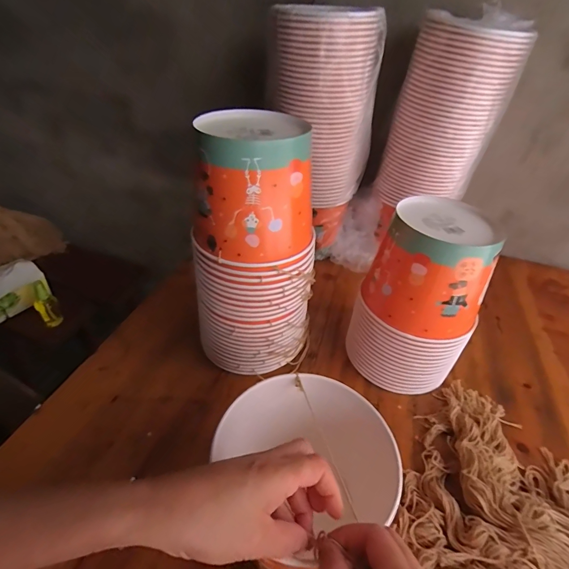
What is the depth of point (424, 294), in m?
0.43
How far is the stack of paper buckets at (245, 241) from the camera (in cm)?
47.7
